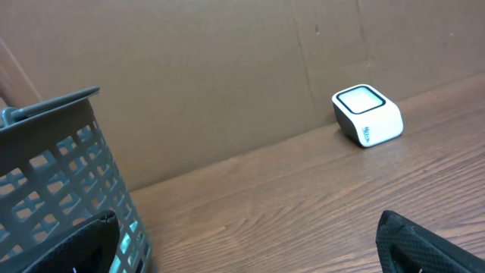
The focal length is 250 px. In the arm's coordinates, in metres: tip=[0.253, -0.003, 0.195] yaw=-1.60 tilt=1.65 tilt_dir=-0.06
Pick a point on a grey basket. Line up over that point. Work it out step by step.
Grey basket: pixel (38, 193)
Spot straight below the gripper: below the picture
Error right in the picture ≈ -0.185 m
Error up in the picture ≈ 0.102 m
Picture right, in the arm's axes = (cos(yaw), sin(yaw)) = (cos(-1.60), sin(-1.60)) = (-0.029, -1.000)
Picture up, in the arm's axes = (-sin(yaw), cos(yaw)) = (1.000, -0.029)
Move = error right * picture right + error up * picture up = -0.185 * (-0.029, -1.000) + 0.102 * (1.000, -0.029) = (0.107, 0.182) m
Target = tip + move = (0.253, -0.003) + (0.107, 0.182) = (0.360, 0.179) m
Distance to move = sqrt(0.107^2 + 0.182^2) = 0.211 m
Lined up already (within 0.02 m)? 0.211 >= 0.02, so no
